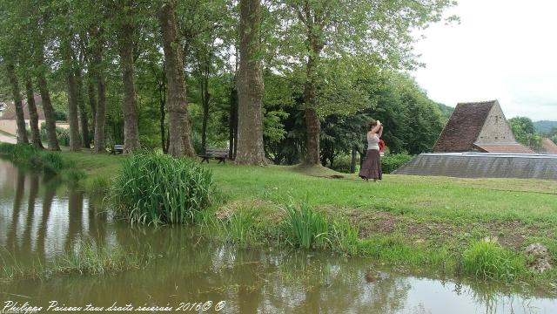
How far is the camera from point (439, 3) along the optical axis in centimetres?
1814

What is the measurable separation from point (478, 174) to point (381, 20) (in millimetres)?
15306

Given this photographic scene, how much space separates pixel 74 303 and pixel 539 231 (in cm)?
677

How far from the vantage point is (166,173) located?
10789mm

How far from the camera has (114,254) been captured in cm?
752

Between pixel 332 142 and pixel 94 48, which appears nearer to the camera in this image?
pixel 94 48

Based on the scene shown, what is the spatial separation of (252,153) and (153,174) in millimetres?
7629

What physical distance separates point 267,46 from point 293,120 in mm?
18282

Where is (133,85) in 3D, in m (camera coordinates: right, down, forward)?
(-6.82, -3.38, 23.48)

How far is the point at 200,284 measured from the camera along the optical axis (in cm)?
660

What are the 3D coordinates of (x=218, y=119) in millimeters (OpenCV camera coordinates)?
(-4279, -2616, 35281)

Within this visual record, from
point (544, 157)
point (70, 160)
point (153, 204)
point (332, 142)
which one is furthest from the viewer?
point (332, 142)

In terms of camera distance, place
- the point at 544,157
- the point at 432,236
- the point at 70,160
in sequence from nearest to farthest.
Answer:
the point at 432,236 → the point at 70,160 → the point at 544,157

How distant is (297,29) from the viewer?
17.2 meters

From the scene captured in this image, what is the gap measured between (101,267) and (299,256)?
302 cm

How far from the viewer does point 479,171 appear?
2941cm

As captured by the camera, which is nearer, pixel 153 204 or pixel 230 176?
pixel 153 204

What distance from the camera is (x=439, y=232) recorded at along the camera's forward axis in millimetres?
8250

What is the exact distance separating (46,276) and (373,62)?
596 inches

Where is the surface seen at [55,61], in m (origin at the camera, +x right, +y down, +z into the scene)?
(-11.20, -4.78, 25.03)

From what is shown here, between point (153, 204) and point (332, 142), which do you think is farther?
point (332, 142)

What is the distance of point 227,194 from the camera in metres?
11.9

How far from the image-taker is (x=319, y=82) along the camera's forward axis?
19.8m
